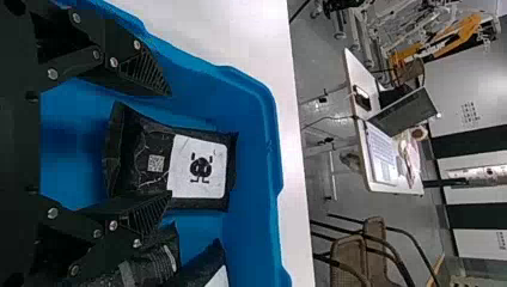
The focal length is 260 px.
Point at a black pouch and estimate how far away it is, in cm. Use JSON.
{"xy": [178, 159], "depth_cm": 24.6}
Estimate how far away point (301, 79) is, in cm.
233.3
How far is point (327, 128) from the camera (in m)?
2.449
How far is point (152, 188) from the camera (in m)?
0.226
